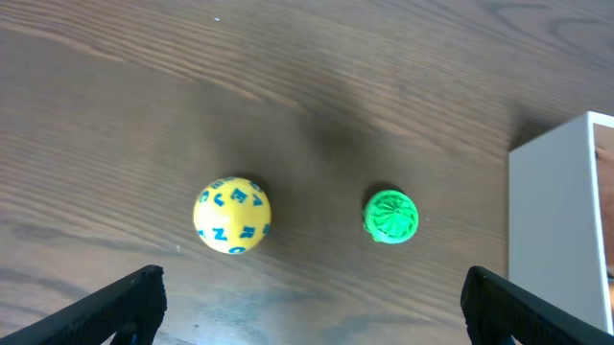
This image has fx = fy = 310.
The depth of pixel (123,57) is 35.0 centimeters.
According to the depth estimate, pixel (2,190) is 29.2 centimeters from the camera.
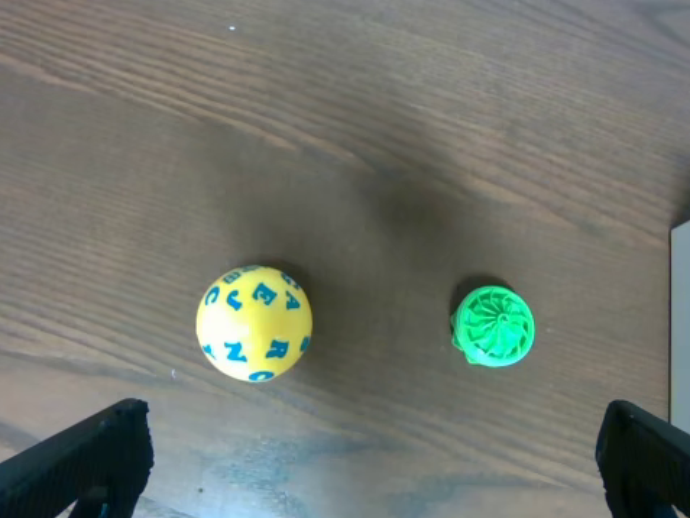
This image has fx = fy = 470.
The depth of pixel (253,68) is 37.6 centimeters.
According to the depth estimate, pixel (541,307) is 33.0 centimeters from the camera.
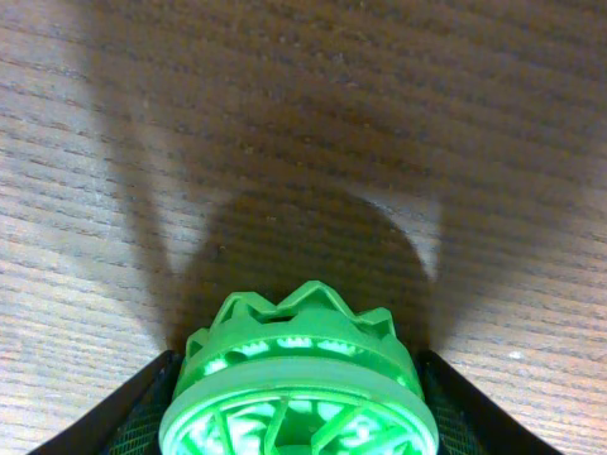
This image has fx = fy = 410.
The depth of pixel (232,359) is 6.9 centimeters.
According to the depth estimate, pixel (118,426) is 6.2 centimeters from the camera.
